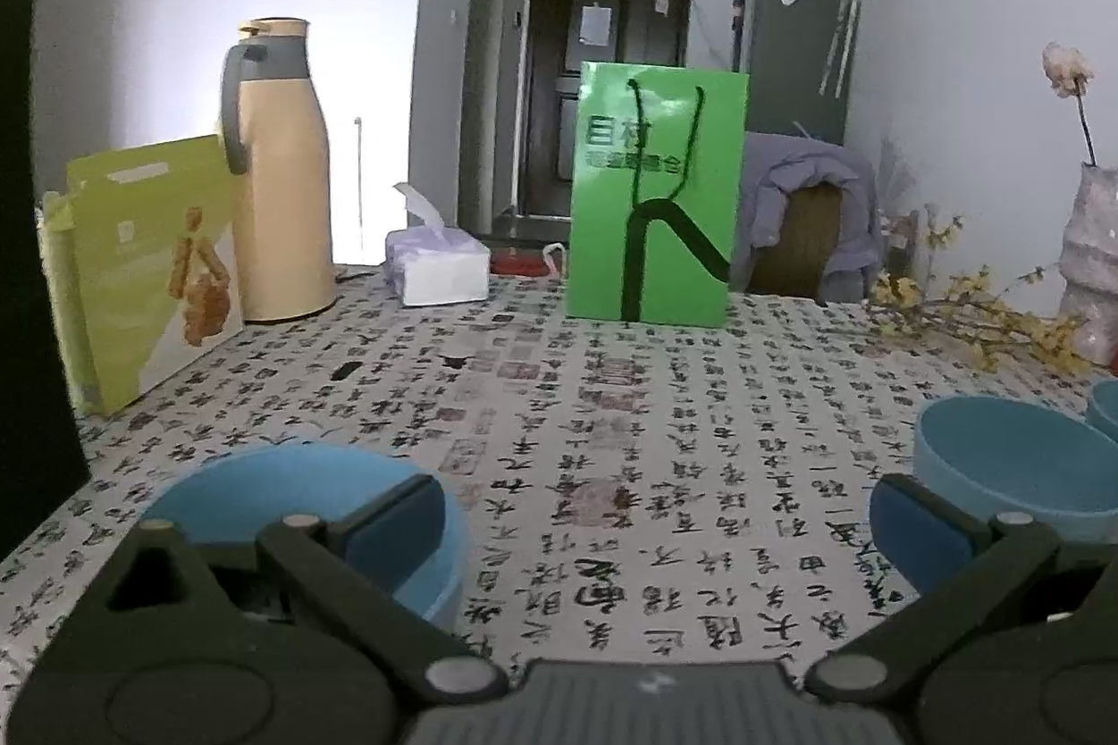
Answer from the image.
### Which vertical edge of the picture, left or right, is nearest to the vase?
right

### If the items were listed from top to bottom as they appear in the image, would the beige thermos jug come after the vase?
no

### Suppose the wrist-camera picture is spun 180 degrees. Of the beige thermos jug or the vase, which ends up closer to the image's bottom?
the beige thermos jug

